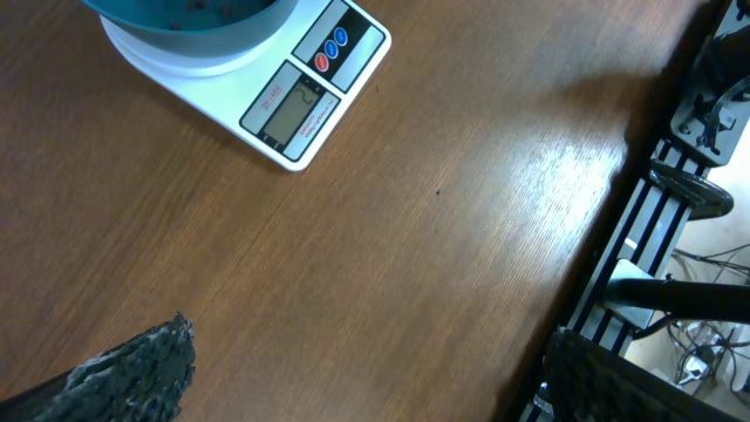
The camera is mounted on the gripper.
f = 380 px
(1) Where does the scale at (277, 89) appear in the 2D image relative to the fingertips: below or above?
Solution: above
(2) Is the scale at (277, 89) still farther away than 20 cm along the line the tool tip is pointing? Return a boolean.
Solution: true
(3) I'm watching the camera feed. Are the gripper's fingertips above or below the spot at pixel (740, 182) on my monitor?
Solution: below
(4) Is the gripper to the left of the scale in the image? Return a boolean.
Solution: false
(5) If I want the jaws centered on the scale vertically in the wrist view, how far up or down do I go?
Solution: up 2.5 cm
